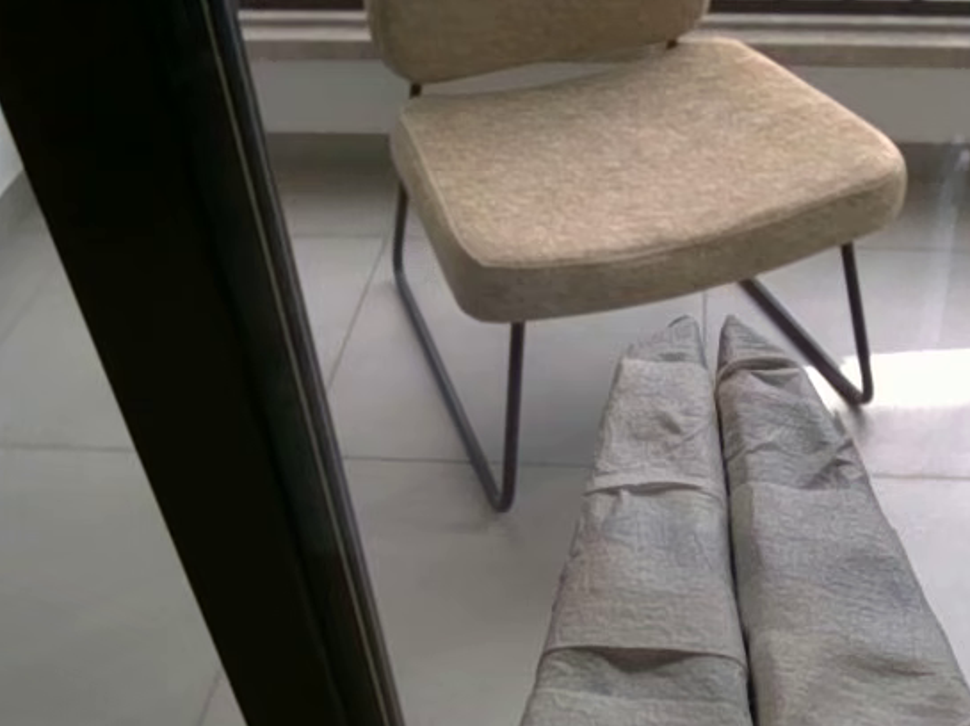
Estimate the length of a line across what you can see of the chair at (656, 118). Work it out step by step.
True size ≈ 60.3 cm
Endpoints: (393, 155), (826, 95)
Size in pixels = √((826 − 393)² + (155 − 95)²) = 437 px
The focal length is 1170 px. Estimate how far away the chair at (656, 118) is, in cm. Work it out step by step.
Depth = focal length × true size ÷ size in pixels = 1170 × 60.3 ÷ 437 = 161.4 cm
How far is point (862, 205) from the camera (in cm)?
144.2
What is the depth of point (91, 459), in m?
1.666
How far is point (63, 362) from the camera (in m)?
1.815
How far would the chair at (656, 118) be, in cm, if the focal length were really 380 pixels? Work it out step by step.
Depth = focal length × true size ÷ size in pixels = 380 × 60.3 ÷ 437 = 52.4 cm
